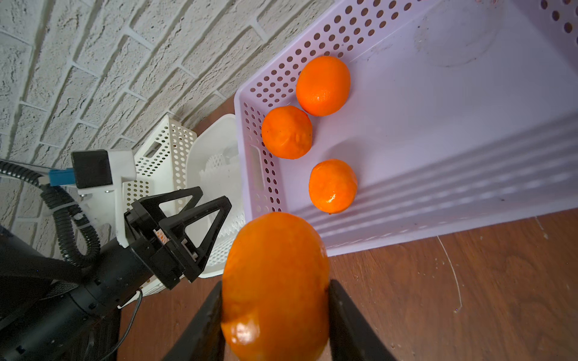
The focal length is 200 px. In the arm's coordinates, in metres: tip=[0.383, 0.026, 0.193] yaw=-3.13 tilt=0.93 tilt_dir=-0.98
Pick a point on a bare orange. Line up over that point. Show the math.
Bare orange: pixel (275, 287)
Where the gripper would land: (280, 292)
Gap right in the picture ≈ 0.011 m (as if seen from straight overhead; perspective puts the point's pixel left of the landing spot)
Gap up in the picture ≈ 0.006 m
Picture right, in the arm's axes = (cos(yaw), sin(yaw)) = (cos(-3.13), sin(-3.13)) = (-1.000, -0.012)
Picture up, in the arm's axes = (-sin(yaw), cos(yaw)) = (0.012, -1.000)
Move = gap right · picture right + gap up · picture up = 0.011 · (-1.000, -0.012) + 0.006 · (0.012, -1.000) = (-0.011, -0.006) m
Target = tip + move = (0.383, 0.026) + (-0.011, -0.006) = (0.372, 0.020) m
Length of the move = √((-0.011)² + (-0.006)²) = 0.013 m
Lined up before the move (within 0.02 m)? 0.013 < 0.02, so yes
